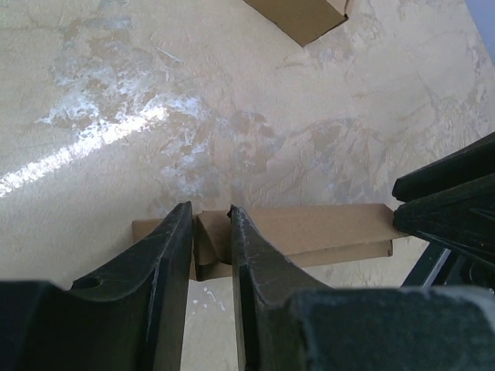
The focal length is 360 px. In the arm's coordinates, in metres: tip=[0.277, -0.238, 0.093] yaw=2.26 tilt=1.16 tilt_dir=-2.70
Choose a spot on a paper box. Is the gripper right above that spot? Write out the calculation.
Paper box: at (325, 234)
Spot straight below the gripper: (207, 214)
Gap right in the image ~ 0.060 m
Gap up in the image ~ -0.007 m
Image right, in the arm's axes = (cos(yaw), sin(yaw)) = (cos(2.26), sin(2.26)) = (-0.636, 0.772)
Image up, in the arm's axes = (-sin(yaw), cos(yaw)) = (-0.772, -0.636)
Move = gap right * image right + gap up * image up = 0.060 * (-0.636, 0.772) + (-0.007) * (-0.772, -0.636) = (-0.033, 0.051) m
New position = tip + move = (0.277, -0.238) + (-0.033, 0.051) = (0.244, -0.187) m
Length of the move = sqrt((-0.033)**2 + 0.051**2) = 0.061 m
Lined up (within 0.02 m)? 0.061 >= 0.02, so no
